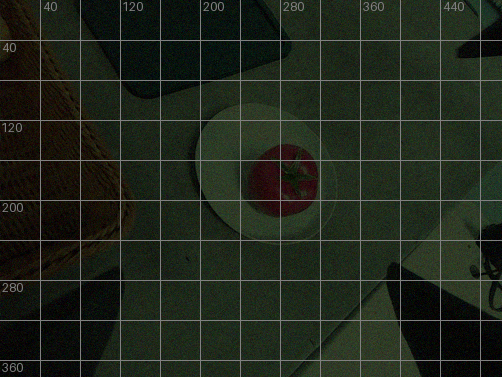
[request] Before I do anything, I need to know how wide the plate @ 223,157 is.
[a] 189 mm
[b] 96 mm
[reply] [a] 189 mm
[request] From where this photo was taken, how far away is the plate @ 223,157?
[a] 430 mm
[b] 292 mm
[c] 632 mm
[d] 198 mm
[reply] [a] 430 mm
